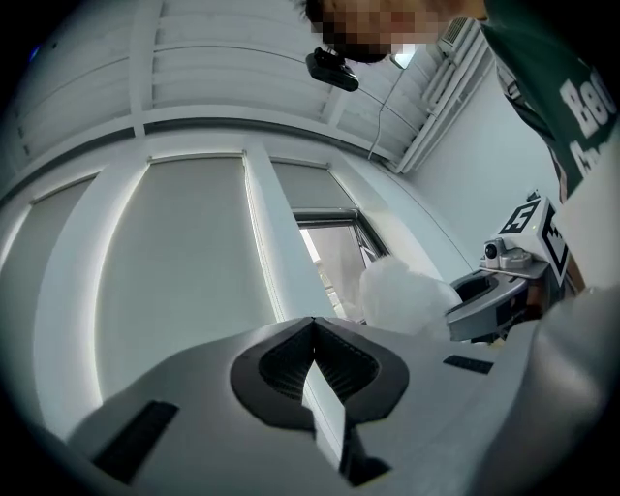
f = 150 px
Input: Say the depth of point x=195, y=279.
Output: Roughly 44.2 cm from the viewpoint.
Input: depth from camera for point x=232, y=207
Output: 68.3 cm, roughly.
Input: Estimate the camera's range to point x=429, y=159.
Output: Somewhere near 162.0 cm.
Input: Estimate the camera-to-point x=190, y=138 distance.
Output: Depth: 72.7 cm.
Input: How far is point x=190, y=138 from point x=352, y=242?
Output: Around 148.6 cm.
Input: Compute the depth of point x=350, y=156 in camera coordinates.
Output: The depth is 136.8 cm.
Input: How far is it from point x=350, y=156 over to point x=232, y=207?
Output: Approximately 130.6 cm.
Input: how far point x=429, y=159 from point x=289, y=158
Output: That's roughly 206.1 cm.
